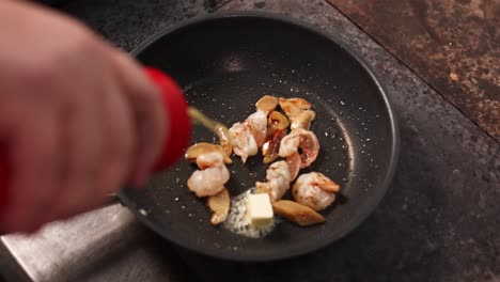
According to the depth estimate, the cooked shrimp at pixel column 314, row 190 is 709 millimeters from the camera.
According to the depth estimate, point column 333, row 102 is 800 millimeters from the camera.
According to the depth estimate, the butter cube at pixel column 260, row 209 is 692 millimeters from the camera.
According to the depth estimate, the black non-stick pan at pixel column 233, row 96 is 807 millimeters from the camera.
